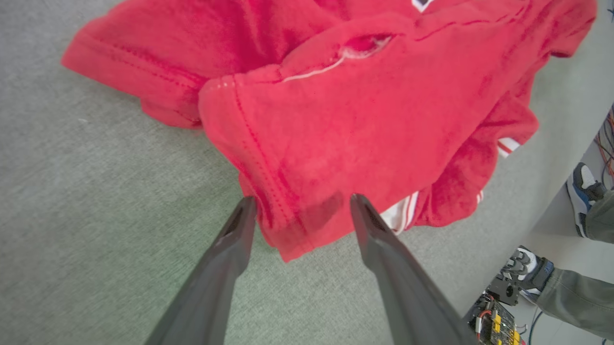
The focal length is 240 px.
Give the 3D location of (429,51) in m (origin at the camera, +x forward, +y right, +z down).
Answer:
(0.127, 0.068, -0.064)

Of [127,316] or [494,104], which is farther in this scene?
[494,104]

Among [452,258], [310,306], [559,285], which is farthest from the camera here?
[559,285]

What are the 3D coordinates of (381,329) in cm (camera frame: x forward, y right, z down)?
(17.1, 5.6, 12.1)

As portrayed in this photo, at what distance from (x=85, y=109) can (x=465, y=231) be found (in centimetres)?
28.3

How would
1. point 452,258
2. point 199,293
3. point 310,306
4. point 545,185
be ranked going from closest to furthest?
point 199,293 < point 310,306 < point 452,258 < point 545,185

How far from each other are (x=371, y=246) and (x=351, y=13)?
12.0 cm

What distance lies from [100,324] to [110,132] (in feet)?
0.327

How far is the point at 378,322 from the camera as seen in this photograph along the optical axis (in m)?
0.170

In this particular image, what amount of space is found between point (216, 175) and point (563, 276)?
3.087ft

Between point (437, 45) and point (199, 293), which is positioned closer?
point (199, 293)

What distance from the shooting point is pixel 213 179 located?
135 millimetres

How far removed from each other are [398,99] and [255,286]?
0.446ft

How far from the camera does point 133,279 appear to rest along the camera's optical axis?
12.0cm

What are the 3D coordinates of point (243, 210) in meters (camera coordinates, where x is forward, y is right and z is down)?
(0.089, -0.023, 0.016)

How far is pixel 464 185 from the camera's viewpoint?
0.519 ft

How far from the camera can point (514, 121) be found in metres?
0.166

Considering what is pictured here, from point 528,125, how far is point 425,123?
0.099 metres

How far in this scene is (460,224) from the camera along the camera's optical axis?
7.86 inches

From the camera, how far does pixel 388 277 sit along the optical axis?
0.069m

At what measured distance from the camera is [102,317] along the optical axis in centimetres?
11.5

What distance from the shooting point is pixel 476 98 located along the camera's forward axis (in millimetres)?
151

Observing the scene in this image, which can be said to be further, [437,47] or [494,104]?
[494,104]
